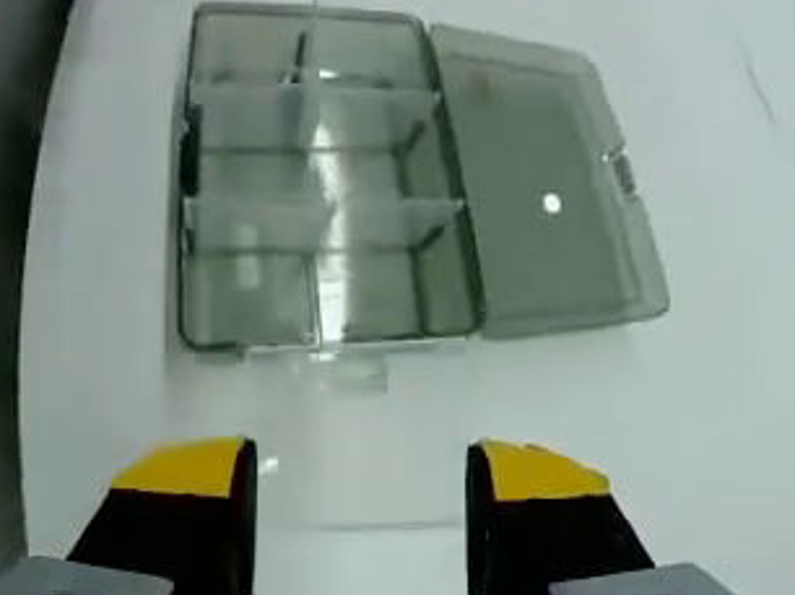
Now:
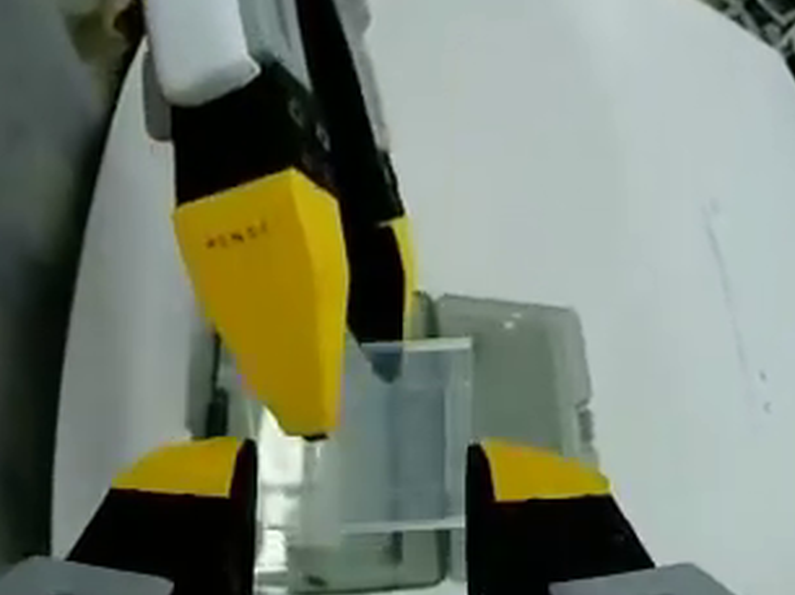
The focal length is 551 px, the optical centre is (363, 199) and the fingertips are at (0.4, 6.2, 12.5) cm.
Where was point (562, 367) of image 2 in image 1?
[586, 113]
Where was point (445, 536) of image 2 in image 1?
[474, 274]
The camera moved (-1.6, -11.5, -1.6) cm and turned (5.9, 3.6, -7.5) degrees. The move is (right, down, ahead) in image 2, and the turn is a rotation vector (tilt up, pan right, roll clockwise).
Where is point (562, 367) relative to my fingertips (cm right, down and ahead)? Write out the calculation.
In image 1: (586, 113)
Lens distortion: too large to triangulate
Depth ≈ 32.6 cm
Right of the camera ≈ 12.8 cm
Down from the camera ≈ 10.8 cm
From the fingertips = (right, down, depth) − fingertips = (12.8, 10.8, 32.6) − (0.4, 6.2, 12.5) = (12.4, 4.6, 20.1) cm
Between the fingers? no
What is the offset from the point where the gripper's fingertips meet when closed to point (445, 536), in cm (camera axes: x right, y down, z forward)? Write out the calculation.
In image 1: (474, 274)
Lens distortion: too large to triangulate
Depth ≈ 23.5 cm
Right of the camera ≈ 4.1 cm
Down from the camera ≈ 16.8 cm
From the fingertips = (right, down, depth) − fingertips = (4.1, 16.8, 23.5) − (0.4, 6.2, 12.5) = (3.7, 10.6, 11.0) cm
Between the fingers? no
